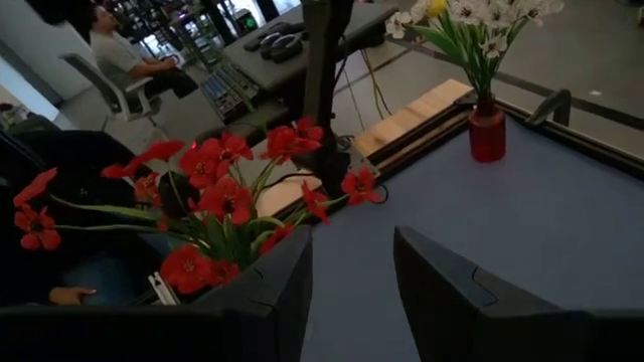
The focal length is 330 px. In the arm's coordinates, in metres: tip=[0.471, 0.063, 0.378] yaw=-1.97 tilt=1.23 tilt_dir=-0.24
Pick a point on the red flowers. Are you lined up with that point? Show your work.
Red flowers: at (216, 191)
Where the gripper would land if lowered straight down: below the image
Error right in the image ≈ -0.124 m
Error up in the image ≈ 0.116 m
Image right, in the arm's axes = (cos(yaw), sin(yaw)) = (cos(-1.97), sin(-1.97)) = (-0.389, -0.921)
Image up, in the arm's axes = (-sin(yaw), cos(yaw)) = (0.921, -0.389)
Move = error right · image right + error up · image up = -0.124 · (-0.389, -0.921) + 0.116 · (0.921, -0.389) = (0.155, 0.069) m
Target = tip + move = (0.471, 0.063) + (0.155, 0.069) = (0.626, 0.132) m
Length of the move = √(0.155² + 0.069²) = 0.170 m
Lined up (within 0.02 m)? 0.170 ≥ 0.02, so no
